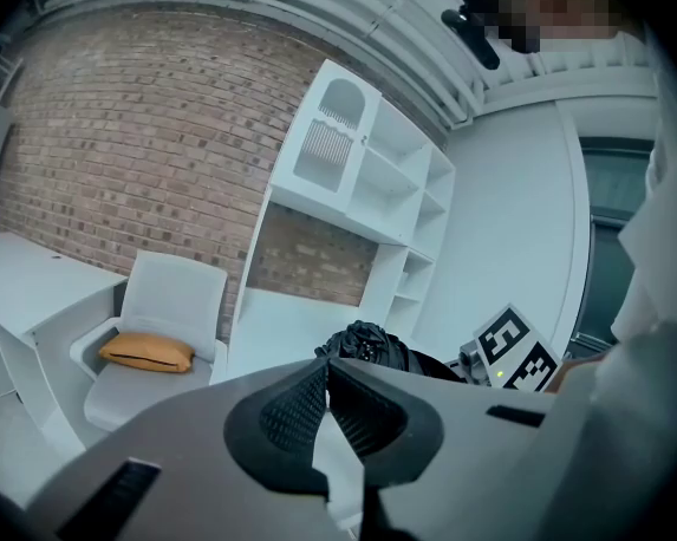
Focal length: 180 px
When the umbrella at (364, 344) and the white armchair at (169, 299) are compared by camera distance, the farther is the white armchair.
Relative to the camera, point (357, 259) sits at a depth of one hundred eleven centimetres.
The Euclidean distance from the umbrella at (364, 344) to point (221, 326) measures ninety-two centimetres.
